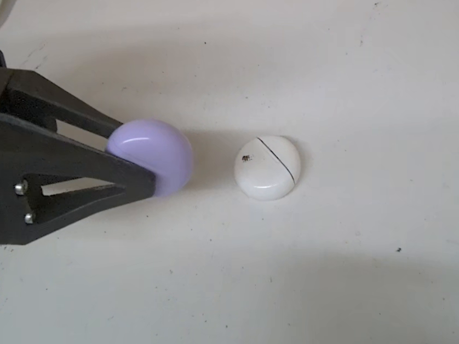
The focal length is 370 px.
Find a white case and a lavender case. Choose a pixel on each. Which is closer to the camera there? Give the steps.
White case: pixel (267, 167), depth ~ 26.3 cm
Lavender case: pixel (156, 158), depth ~ 20.3 cm
Depths: 20.3 < 26.3
Closer: lavender case
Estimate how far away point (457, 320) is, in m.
0.212
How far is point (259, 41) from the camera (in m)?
0.363
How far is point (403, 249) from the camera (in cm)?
23.7
